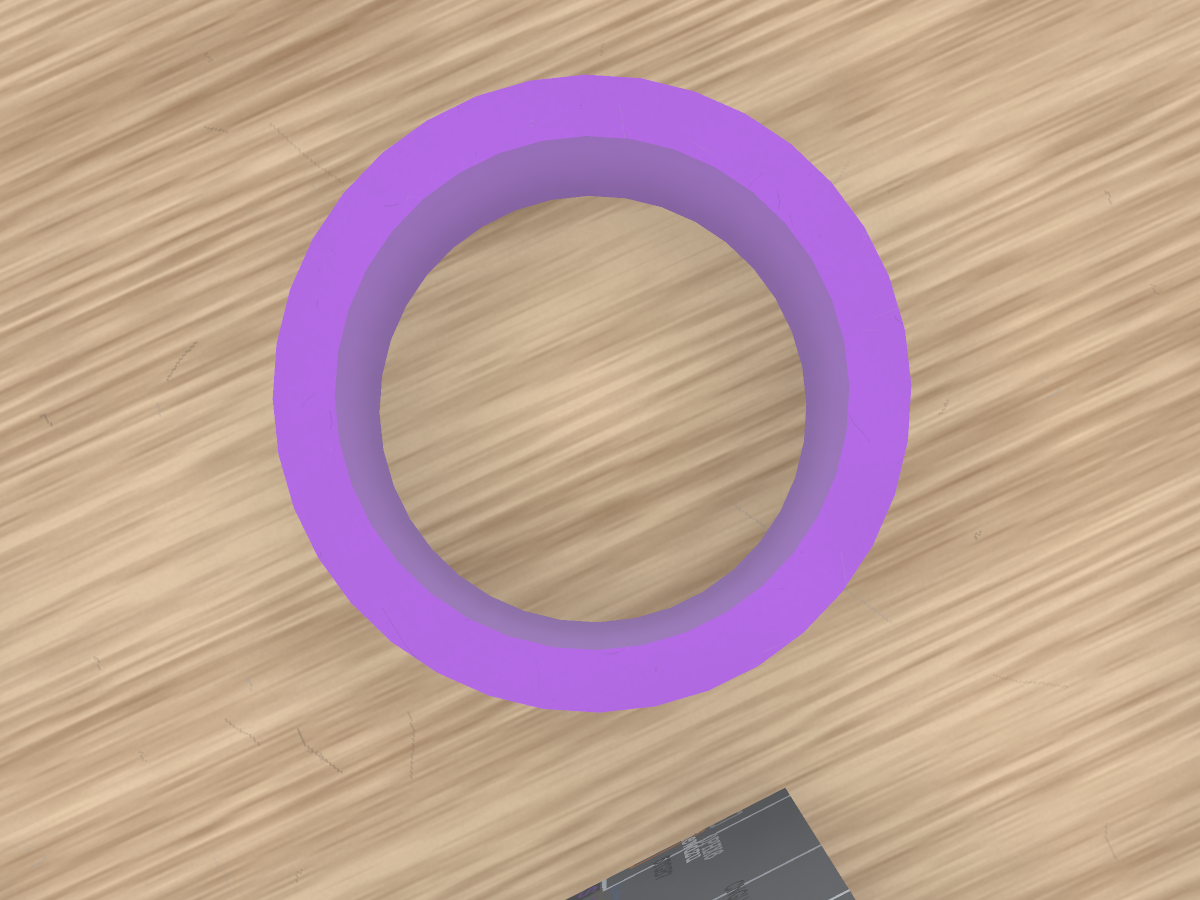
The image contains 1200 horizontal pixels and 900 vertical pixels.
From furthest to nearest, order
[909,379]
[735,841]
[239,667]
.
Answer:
[239,667], [735,841], [909,379]

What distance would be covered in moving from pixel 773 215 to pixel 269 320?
0.097 m

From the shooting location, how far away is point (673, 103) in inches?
9.22

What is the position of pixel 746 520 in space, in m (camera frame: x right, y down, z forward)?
(0.026, 0.013, 0.281)

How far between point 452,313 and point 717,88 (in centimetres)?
6.2

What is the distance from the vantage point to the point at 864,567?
28.1 cm

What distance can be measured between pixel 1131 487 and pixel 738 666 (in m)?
0.092

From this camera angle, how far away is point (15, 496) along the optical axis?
0.281 m

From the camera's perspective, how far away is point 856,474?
0.233 meters

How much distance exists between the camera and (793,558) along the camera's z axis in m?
0.233

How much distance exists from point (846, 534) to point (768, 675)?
5.5 centimetres

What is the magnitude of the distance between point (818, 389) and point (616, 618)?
0.055 meters

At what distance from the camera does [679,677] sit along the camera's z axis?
0.232 meters

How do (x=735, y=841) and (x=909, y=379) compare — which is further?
(x=735, y=841)

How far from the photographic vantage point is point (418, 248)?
10.16 inches

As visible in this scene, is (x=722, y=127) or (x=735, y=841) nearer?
(x=722, y=127)

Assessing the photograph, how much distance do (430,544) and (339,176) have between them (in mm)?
68

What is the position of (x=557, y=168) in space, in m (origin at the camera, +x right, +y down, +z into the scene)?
(-0.007, -0.045, 0.255)

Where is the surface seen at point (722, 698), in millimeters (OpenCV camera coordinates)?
(22, 44, 280)

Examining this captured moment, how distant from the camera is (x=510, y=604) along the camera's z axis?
28.0 cm

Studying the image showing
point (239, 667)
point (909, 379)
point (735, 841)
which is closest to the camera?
point (909, 379)

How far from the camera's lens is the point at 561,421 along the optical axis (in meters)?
0.281
